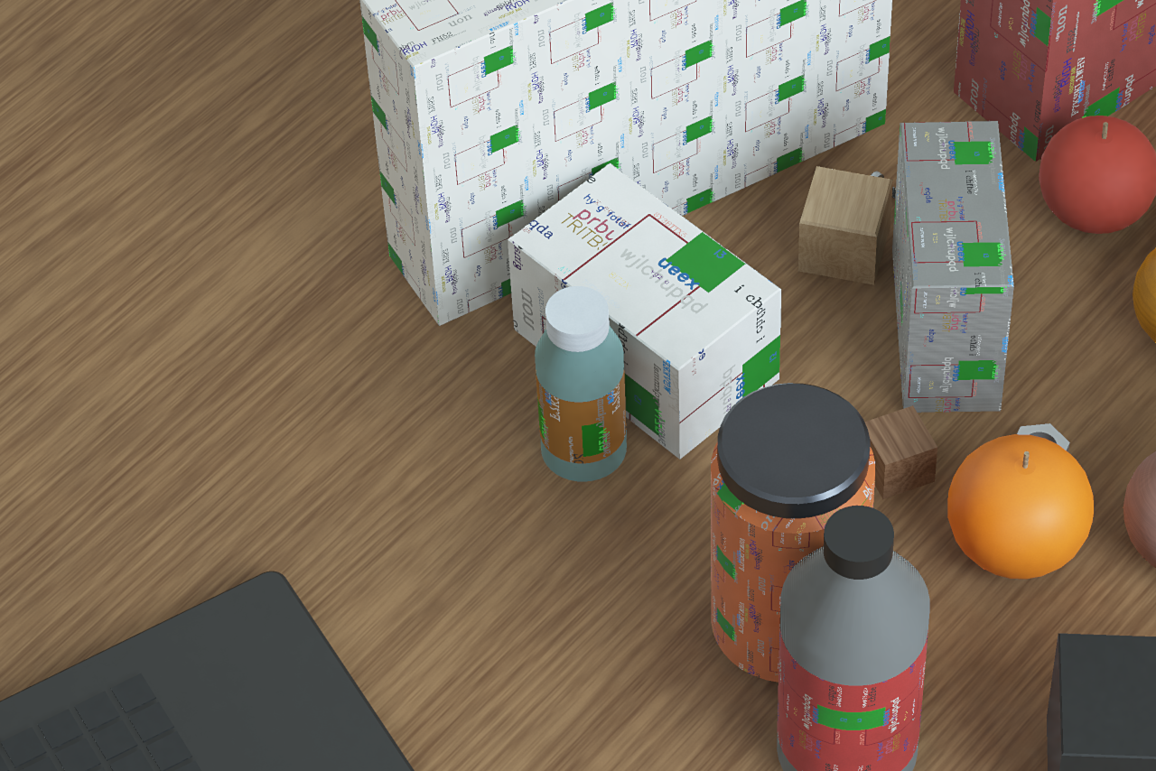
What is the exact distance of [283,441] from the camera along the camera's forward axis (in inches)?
67.50

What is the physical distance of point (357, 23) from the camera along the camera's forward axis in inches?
74.64

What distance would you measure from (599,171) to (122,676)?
0.36m

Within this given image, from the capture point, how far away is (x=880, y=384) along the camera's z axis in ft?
5.66

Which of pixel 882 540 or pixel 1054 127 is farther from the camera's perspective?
pixel 1054 127

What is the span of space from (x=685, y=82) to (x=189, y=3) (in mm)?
336

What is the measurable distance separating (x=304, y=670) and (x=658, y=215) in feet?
0.96

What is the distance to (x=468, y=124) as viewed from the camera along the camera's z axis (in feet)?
5.43

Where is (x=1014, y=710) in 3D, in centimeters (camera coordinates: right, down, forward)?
(20.5, 15.2, 160.2)

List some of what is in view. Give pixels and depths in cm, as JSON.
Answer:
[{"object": "bottle", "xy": [581, 387], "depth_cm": 163.4}, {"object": "jar", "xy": [777, 506], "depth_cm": 150.5}]

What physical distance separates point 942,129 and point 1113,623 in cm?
26.1

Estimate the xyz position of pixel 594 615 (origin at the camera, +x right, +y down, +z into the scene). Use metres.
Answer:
(0.008, 0.111, 1.643)

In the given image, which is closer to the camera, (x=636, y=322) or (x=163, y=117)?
(x=636, y=322)

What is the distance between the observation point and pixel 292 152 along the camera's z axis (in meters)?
1.84

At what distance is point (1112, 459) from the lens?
1.69 meters

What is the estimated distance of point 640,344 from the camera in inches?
65.24

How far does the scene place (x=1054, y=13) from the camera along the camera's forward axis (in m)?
1.73

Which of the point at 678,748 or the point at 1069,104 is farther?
the point at 1069,104
